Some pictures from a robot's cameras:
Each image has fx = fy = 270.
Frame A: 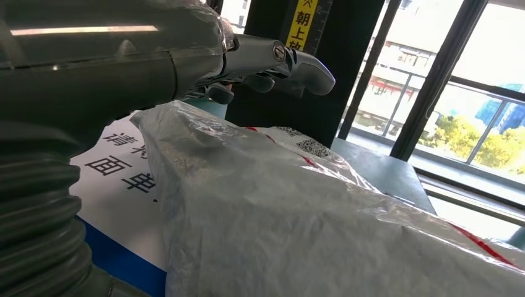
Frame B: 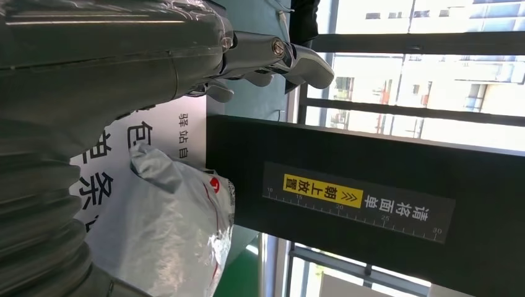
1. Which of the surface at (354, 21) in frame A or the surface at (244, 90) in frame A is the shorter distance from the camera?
surface at (354, 21) in frame A
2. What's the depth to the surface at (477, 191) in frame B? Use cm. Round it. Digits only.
24
